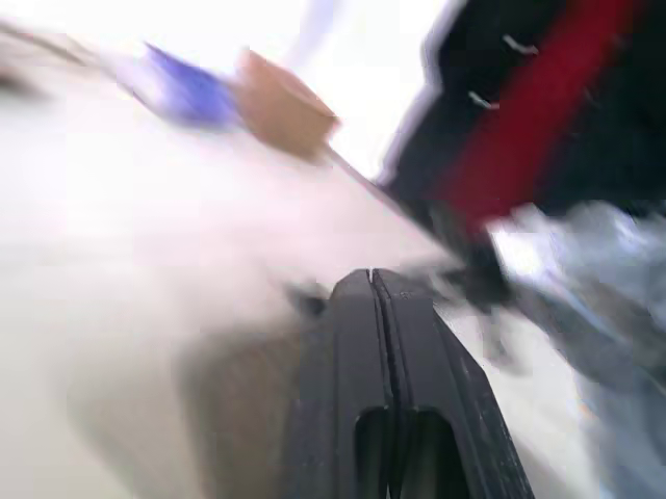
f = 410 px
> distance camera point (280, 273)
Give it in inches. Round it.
14
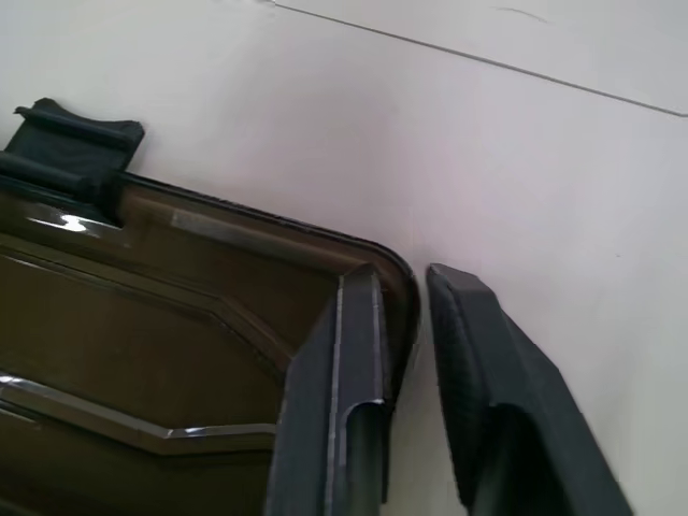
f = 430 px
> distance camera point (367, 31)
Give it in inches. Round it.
5
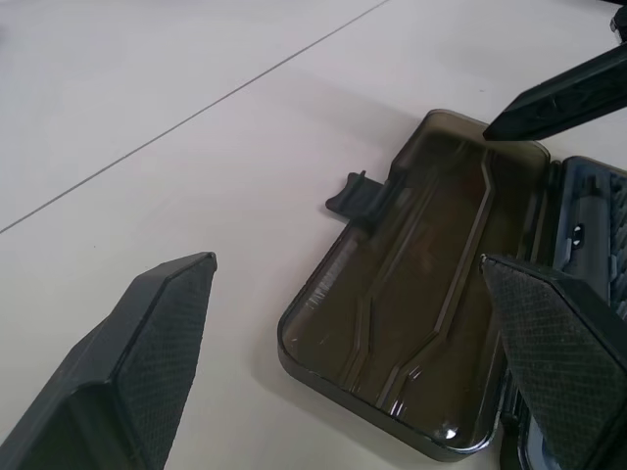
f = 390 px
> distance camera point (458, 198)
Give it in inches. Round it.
8
